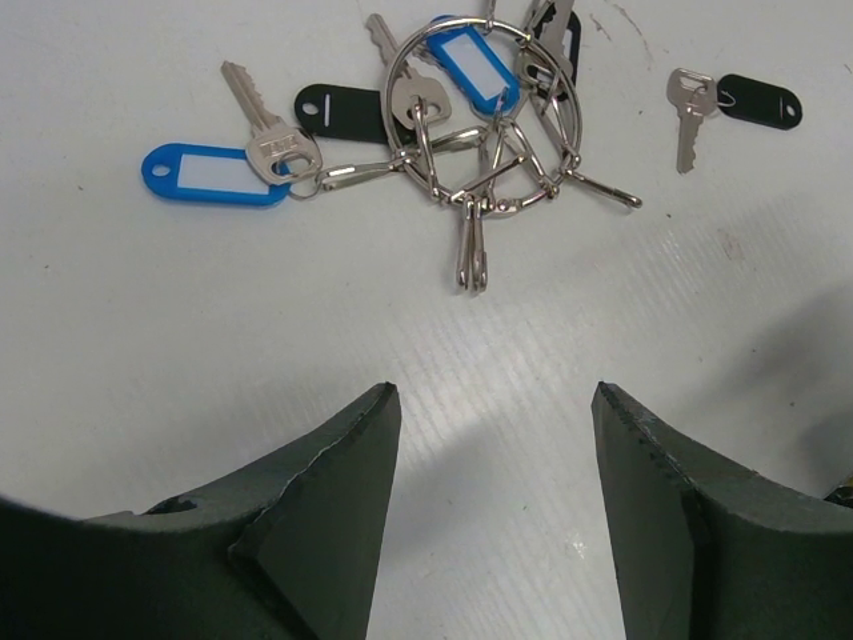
Is my hand over to the left of the black tag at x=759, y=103?
Answer: Yes.
hey, in this photo is the silver key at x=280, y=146 on the left or right side of the black tag?
Answer: Left.
Does pushing the gripper 7 centimeters ahead make its fingertips overshoot the black tag?
Answer: No.
